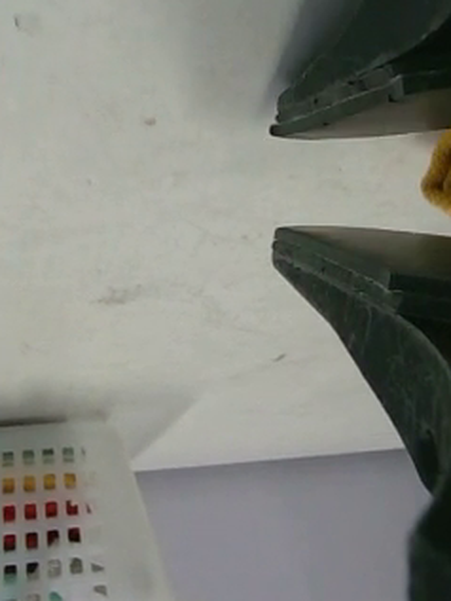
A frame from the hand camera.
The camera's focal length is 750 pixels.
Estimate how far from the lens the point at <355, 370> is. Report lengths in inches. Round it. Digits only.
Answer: 16
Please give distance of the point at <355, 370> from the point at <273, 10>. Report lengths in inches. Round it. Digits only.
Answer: 12
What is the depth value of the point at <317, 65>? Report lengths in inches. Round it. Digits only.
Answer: 4
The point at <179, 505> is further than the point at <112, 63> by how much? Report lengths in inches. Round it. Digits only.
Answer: 25
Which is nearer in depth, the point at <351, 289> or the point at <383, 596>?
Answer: point at <351, 289>
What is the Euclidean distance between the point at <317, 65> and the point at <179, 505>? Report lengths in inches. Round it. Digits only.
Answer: 27
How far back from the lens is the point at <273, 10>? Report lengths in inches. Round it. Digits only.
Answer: 5
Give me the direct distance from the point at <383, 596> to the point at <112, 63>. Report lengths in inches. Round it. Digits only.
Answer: 30
